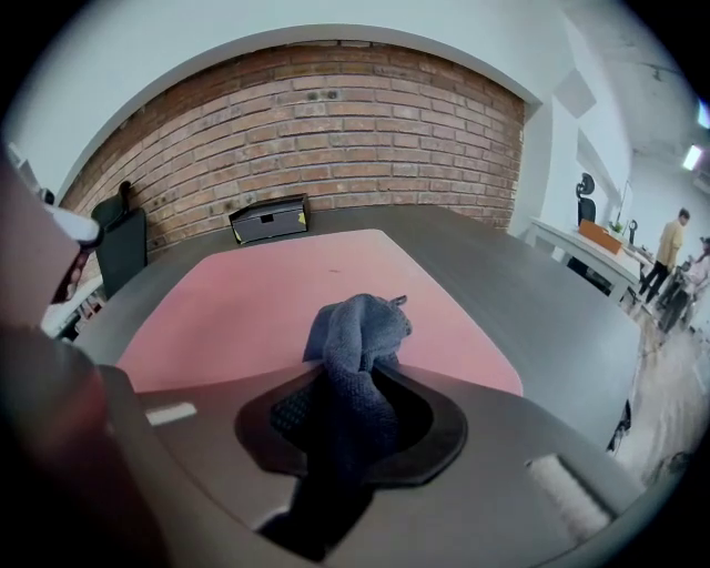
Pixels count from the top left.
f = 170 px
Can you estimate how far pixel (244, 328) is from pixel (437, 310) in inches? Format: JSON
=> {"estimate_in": 8.1}
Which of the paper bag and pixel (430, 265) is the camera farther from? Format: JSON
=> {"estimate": null}
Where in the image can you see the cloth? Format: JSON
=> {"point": [358, 325]}
